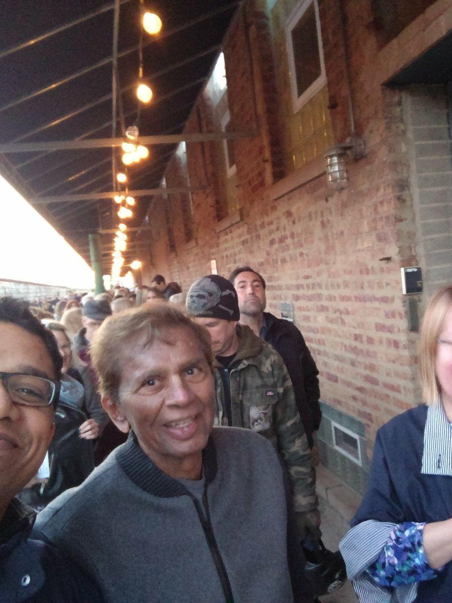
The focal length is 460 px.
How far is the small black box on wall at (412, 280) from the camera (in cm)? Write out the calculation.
Opposite edges: (411, 266), (411, 294)
Physical size ~ 19.6 cm
Apparent size = 294 - 266 = 28 px
Distance = focal length * physical size / apparent size = 460 * 19.6 / 28 = 322.0 cm
